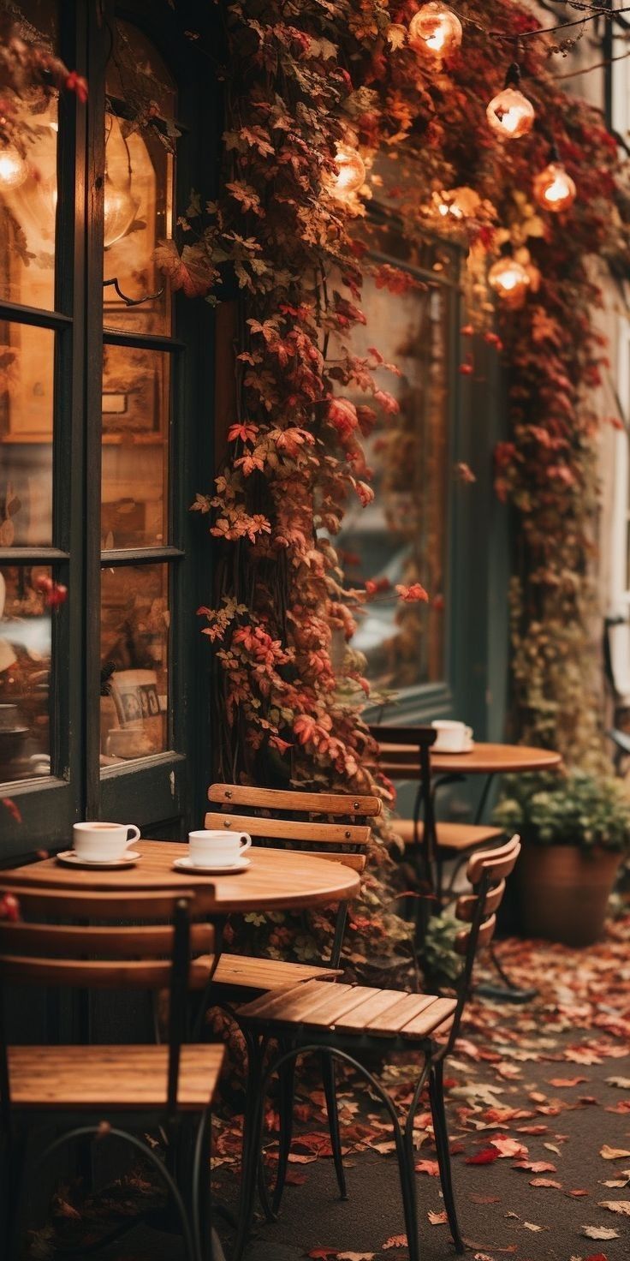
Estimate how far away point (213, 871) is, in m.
3.629
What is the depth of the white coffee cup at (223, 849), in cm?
365.4
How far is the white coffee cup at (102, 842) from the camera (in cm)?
367.8
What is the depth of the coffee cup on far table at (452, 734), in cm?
646.5
